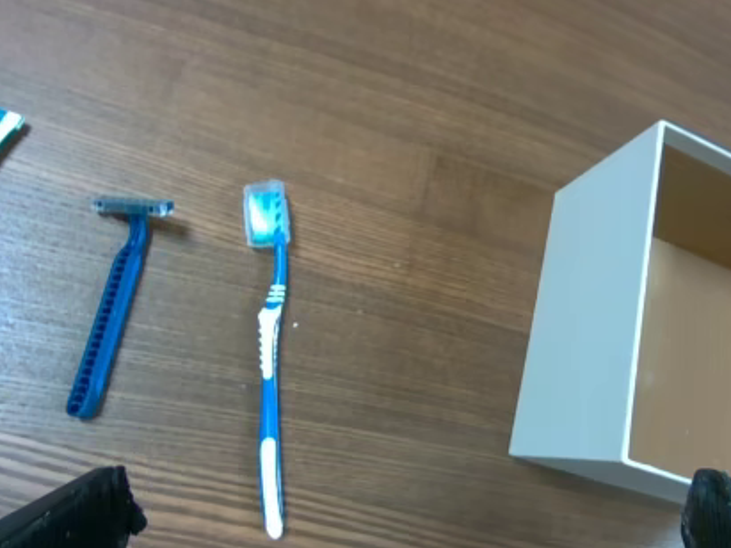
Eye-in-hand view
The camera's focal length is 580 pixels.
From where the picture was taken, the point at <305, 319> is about 326 mm away.
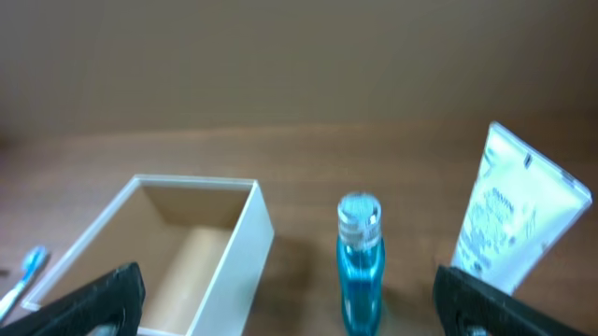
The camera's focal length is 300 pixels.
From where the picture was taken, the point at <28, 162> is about 711 mm away.
